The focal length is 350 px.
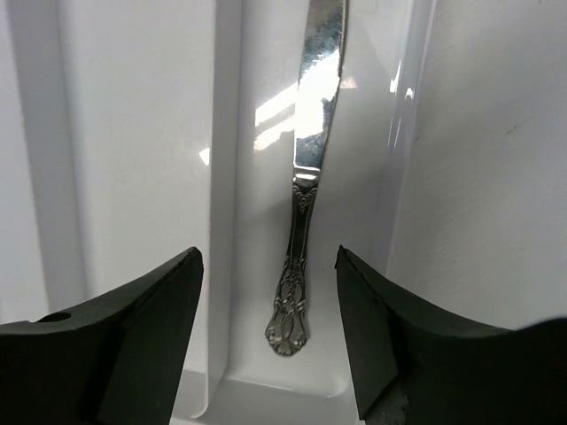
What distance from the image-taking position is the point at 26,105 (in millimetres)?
182

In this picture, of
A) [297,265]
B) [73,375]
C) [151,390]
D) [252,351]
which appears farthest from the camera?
[252,351]

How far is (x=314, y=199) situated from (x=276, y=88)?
0.061 metres

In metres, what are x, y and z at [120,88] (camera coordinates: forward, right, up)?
(0.191, -0.090, 0.072)

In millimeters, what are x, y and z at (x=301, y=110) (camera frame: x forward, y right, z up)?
(179, 9, 56)

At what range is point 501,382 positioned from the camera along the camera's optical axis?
44 millimetres

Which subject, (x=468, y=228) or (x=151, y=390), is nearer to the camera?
(x=151, y=390)

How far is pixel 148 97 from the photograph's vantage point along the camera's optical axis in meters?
0.190

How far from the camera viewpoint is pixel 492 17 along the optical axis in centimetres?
15.8

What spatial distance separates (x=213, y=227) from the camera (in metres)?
0.202

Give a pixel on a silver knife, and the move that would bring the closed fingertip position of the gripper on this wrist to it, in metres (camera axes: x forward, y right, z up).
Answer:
(306, 178), offset (0.040, 0.018, 0.038)

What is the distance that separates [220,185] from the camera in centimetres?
19.6

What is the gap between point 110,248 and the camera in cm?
22.2

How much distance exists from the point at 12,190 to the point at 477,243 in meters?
0.284

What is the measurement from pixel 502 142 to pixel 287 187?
111 millimetres

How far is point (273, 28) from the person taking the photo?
0.171 meters

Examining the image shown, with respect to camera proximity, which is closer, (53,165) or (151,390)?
(151,390)

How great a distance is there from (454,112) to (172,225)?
0.167m
